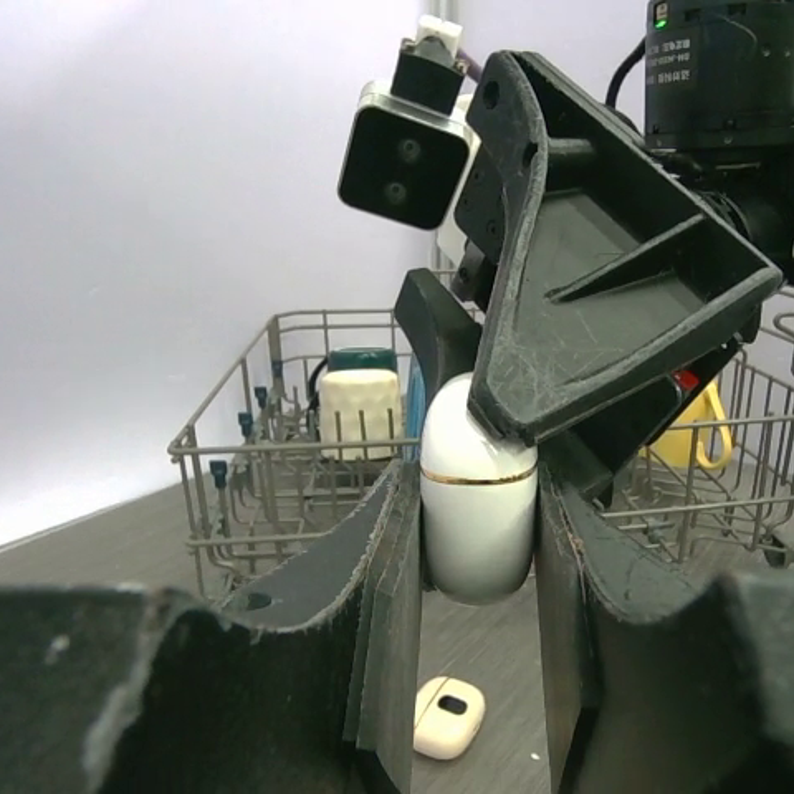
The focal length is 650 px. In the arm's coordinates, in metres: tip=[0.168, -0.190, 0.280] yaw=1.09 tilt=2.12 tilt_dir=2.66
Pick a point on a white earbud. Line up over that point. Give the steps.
White earbud: at (480, 478)
Where the gripper would land: (480, 480)
Gap right in the picture ~ 0.000 m
Gap up in the picture ~ -0.030 m
Picture right, in the arm's axes = (cos(yaw), sin(yaw)) = (cos(1.09), sin(1.09)) = (0.462, 0.887)
Picture up, in the arm's axes = (-sin(yaw), cos(yaw)) = (-0.887, 0.462)
Move = gap right * picture right + gap up * picture up = 0.000 * (0.462, 0.887) + (-0.030) * (-0.887, 0.462) = (0.027, -0.014) m
New position = tip + move = (0.168, -0.190) + (0.027, -0.014) = (0.195, -0.204) m
Length of the move = sqrt(0.027**2 + (-0.014)**2) = 0.030 m
Lined up before the move (within 0.02 m)? 0.030 >= 0.02, so no
